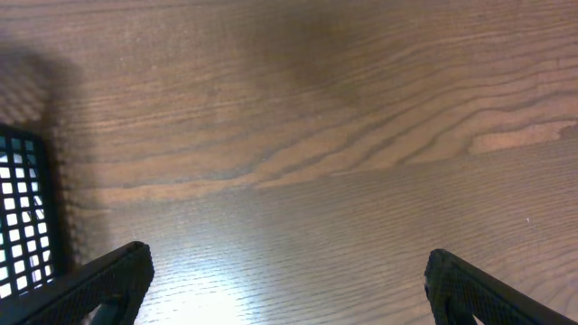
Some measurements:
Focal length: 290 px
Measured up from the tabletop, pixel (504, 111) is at 0.0 cm.
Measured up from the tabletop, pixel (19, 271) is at 5.3 cm.
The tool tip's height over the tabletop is 19.5 cm.
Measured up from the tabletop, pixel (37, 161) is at 1.7 cm.
